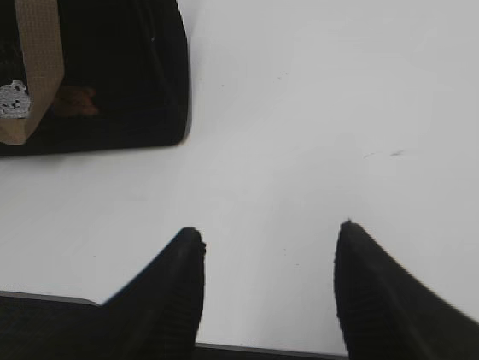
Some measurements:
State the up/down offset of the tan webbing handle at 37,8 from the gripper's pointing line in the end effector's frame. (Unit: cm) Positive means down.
-5.7

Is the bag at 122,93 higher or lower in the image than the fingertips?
higher

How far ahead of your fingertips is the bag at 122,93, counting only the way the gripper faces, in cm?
24.1

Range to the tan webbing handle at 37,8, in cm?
27.1

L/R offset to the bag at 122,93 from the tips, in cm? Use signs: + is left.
11.6

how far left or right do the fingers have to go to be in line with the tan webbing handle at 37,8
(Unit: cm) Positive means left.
14.6

